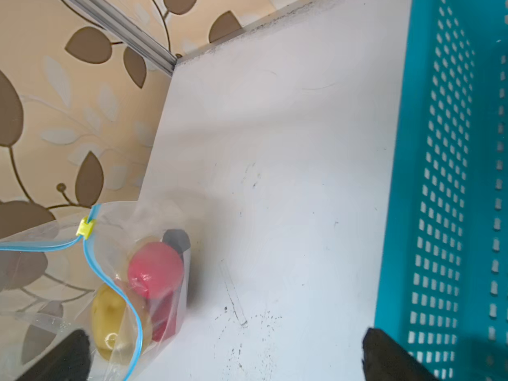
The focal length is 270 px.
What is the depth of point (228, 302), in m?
0.363
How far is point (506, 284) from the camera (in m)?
0.201
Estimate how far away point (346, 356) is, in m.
0.258
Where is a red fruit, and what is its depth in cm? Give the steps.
Position in the image: (156, 268)
Edge pixels: (136, 252), (174, 290)
Size in pixels = √((174 − 136)² + (290 − 252)²) = 54 px
True size ≈ 6.0 cm
Distance from the camera = focal length × true size ÷ size in pixels = 270 × 6.0 ÷ 54 = 30.0 cm
